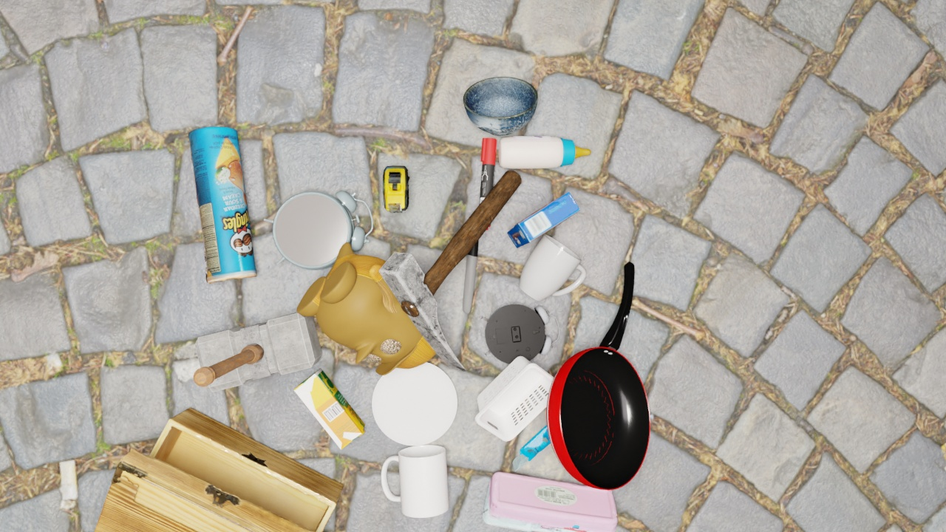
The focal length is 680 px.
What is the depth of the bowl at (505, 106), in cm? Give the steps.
Opposite edges: (463, 102), (537, 102)
Physical size across the line of sight ≈ 11.6 cm
Size in the image = 537 - 463 = 74 px
Distance from the camera = focal length · physical size / size in the image = 680 · 11.6 / 74 = 106.6 cm
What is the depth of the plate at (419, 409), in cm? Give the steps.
Opposite edges: (371, 404), (457, 404)
Physical size across the line of sight ≈ 13.8 cm
Size in the image = 457 - 371 = 86 px
Distance from the camera = focal length · physical size / size in the image = 680 · 13.8 / 86 = 109.1 cm
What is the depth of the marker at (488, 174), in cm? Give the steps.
Opposite edges: (485, 137), (481, 201)
Physical size across the line of sight ≈ 10.2 cm
Size in the image = √((485 - 481)² + (201 - 137)²) = 64 px
Distance from the camera = focal length · physical size / size in the image = 680 · 10.2 / 64 = 108.4 cm
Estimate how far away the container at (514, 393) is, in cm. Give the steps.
Opposite edges: (484, 428), (543, 369)
Physical size across the line of sight ≈ 13.0 cm
Size in the image = √((543 - 484)² + (428 - 369)²) = 83 px
Distance from the camera = focal length · physical size / size in the image = 680 · 13.0 / 83 = 106.5 cm
